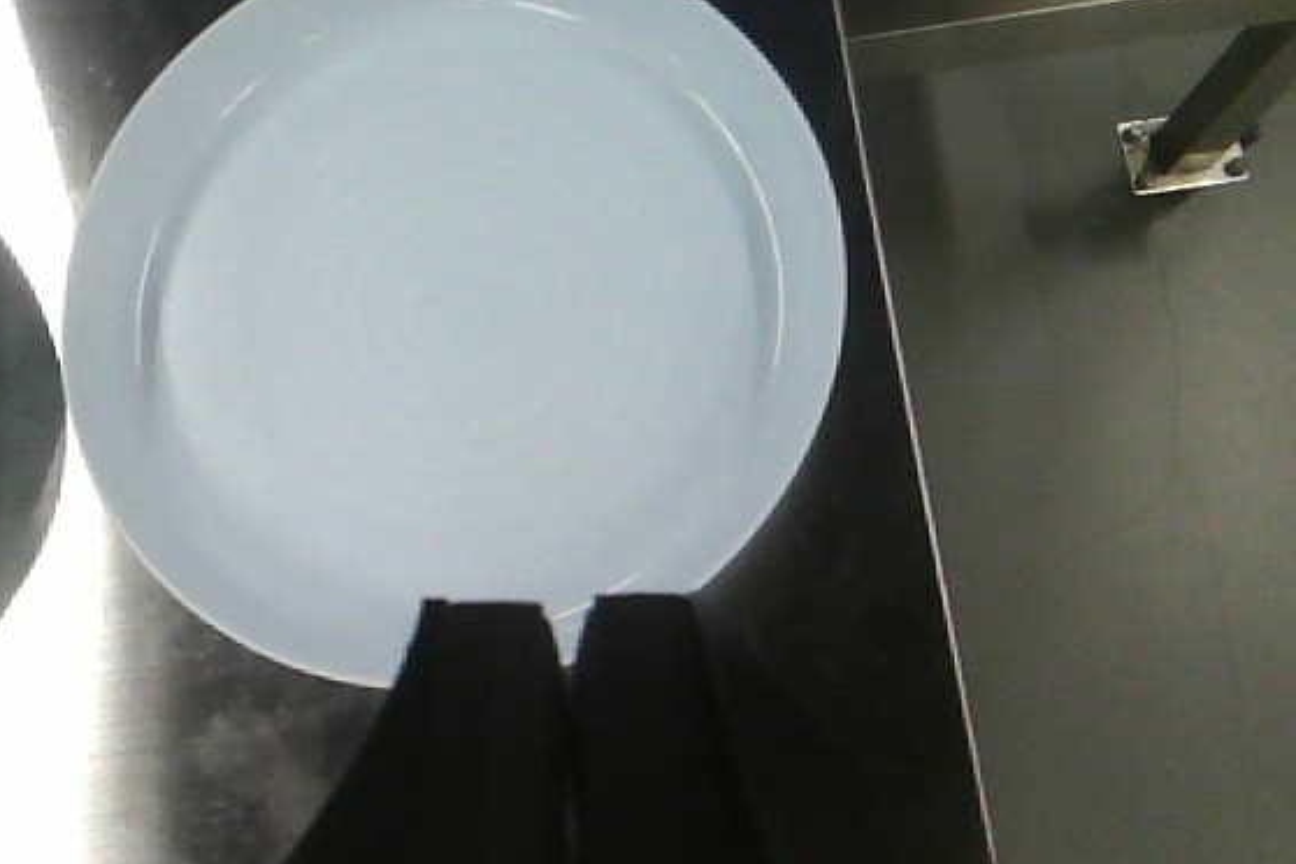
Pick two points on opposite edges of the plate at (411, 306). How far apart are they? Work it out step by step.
Real span ≈ 18.5 cm
Edge pixels: (66, 368), (839, 231)
Span in pixels = √((839 - 66)² + (368 - 231)²) = 785 px
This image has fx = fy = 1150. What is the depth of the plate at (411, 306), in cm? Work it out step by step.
Distance from the camera = focal length × real span / span in pixels = 1150 × 18.5 / 785 = 27.1 cm
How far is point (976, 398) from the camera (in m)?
1.08
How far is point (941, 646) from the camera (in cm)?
25.4
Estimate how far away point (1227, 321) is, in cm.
106.1
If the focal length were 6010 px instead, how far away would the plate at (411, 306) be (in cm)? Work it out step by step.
Distance from the camera = focal length × real span / span in pixels = 6010 × 18.5 / 785 = 141.6 cm
